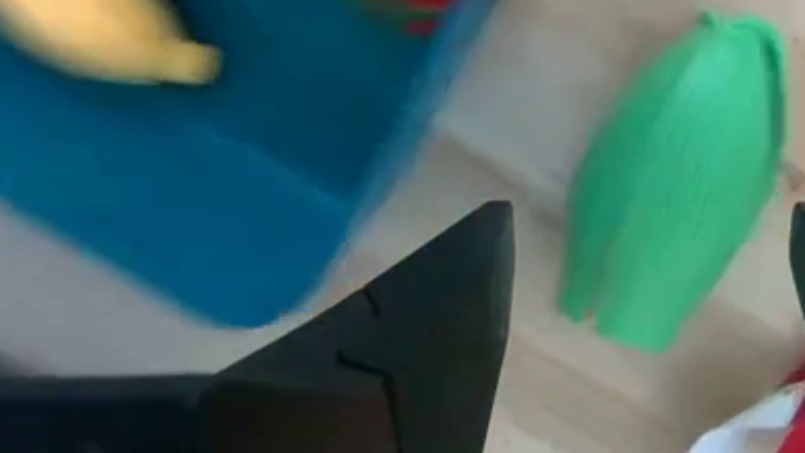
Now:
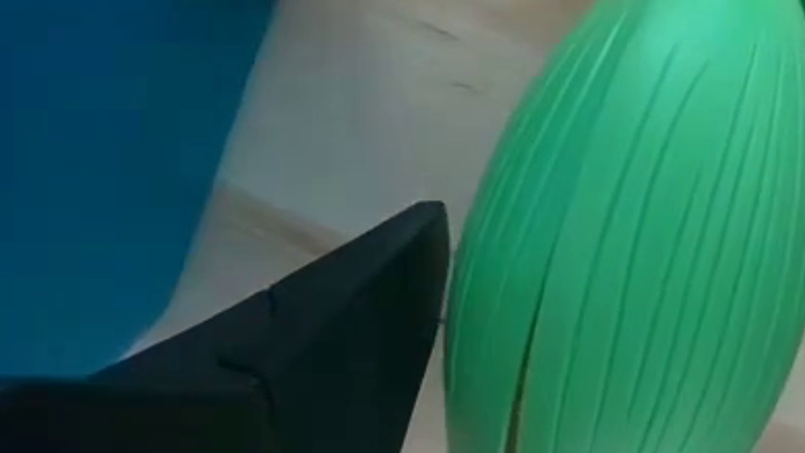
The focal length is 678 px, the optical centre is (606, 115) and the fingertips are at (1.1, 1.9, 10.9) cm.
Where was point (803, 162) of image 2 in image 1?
[754, 148]
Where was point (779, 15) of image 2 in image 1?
[754, 74]
